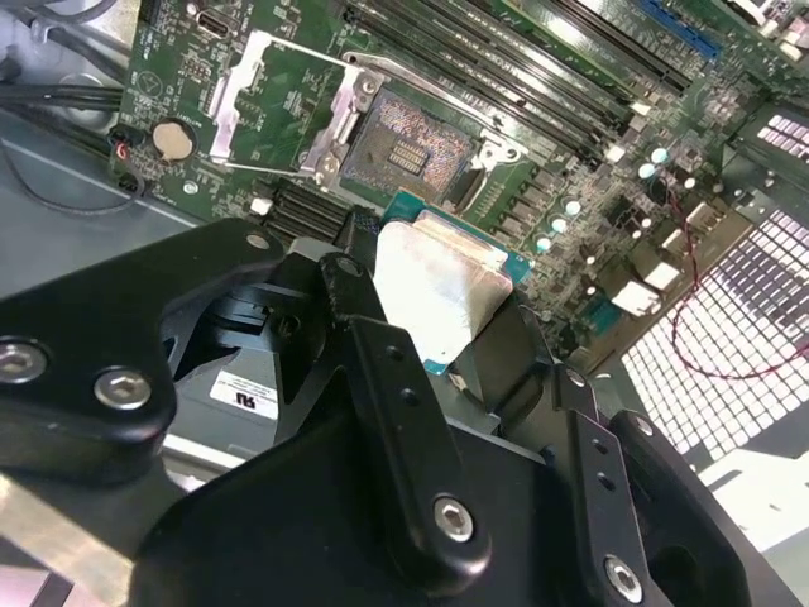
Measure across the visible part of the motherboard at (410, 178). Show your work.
Actual size: about 31.5 cm
Edge pixels: (145, 178), (719, 178)
Size in pixels = 719 - 145 = 574 px
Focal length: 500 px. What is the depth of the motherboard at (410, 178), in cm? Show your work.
Depth = focal length * actual size / size in pixels = 500 * 31.5 / 574 = 27.4 cm
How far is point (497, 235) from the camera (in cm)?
28.7
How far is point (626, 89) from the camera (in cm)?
23.8
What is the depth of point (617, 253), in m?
0.30
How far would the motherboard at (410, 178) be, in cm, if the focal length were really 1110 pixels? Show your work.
Depth = focal length * actual size / size in pixels = 1110 * 31.5 / 574 = 60.9 cm
